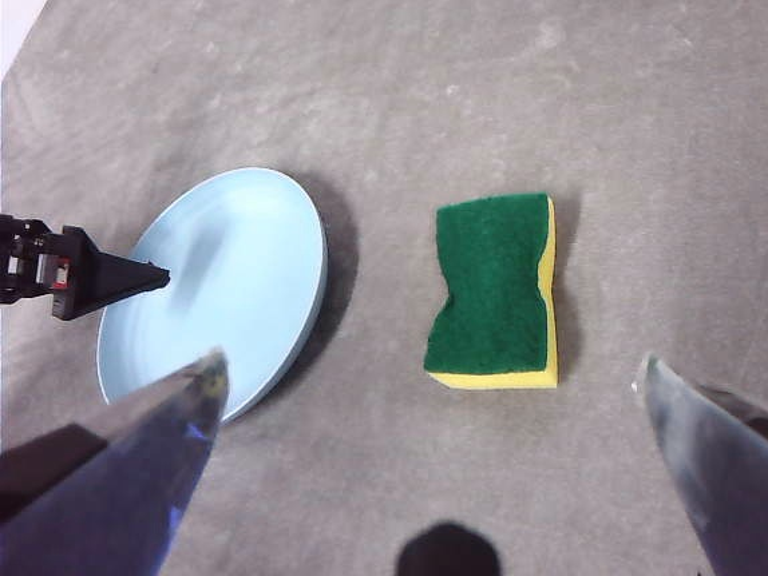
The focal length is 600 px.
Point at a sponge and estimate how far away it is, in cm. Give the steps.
Location: (494, 292)
Edge pixels: (491, 197), (491, 388)
Size in the image = 388 - 197 = 191 px
Real size: about 10.2 cm
Depth = focal length * real size / size in the image = 600 * 10.2 / 191 = 32.0 cm
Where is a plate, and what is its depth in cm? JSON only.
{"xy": [220, 294], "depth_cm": 43.8}
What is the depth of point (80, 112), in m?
0.665
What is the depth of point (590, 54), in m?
0.386
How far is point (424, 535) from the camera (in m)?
0.308
